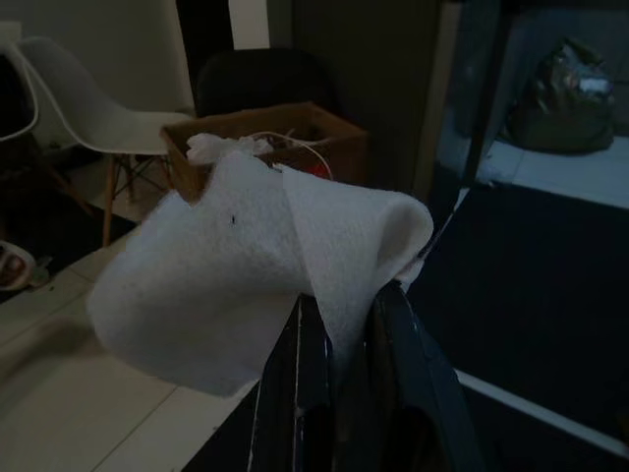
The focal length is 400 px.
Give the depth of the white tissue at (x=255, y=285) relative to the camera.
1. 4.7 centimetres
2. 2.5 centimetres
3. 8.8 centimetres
3
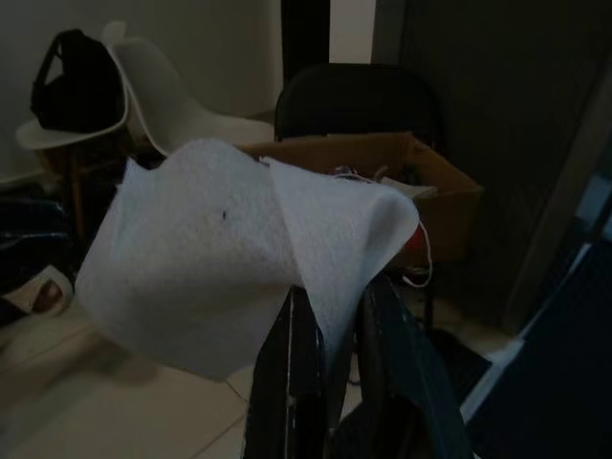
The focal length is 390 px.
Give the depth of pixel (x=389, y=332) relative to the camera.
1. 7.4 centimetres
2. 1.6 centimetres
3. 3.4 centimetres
1
